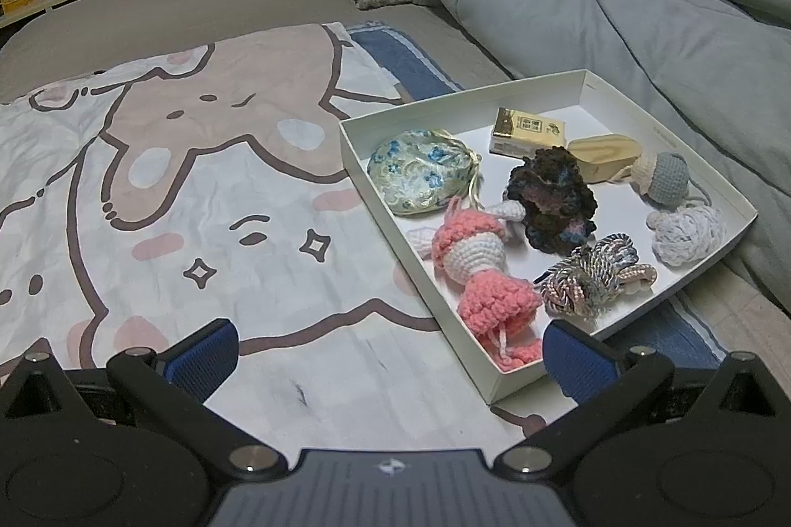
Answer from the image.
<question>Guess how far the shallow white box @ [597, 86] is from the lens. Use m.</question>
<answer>0.488</answer>
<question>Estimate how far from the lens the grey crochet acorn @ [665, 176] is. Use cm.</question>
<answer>37.6</answer>
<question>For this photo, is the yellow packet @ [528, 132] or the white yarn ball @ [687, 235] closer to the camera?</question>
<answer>white yarn ball</answer>
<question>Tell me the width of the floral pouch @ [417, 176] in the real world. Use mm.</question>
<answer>90</answer>
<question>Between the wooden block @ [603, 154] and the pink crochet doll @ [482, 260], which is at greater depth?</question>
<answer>wooden block</answer>
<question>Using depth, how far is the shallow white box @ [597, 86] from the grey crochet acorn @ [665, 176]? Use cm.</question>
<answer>16.0</answer>
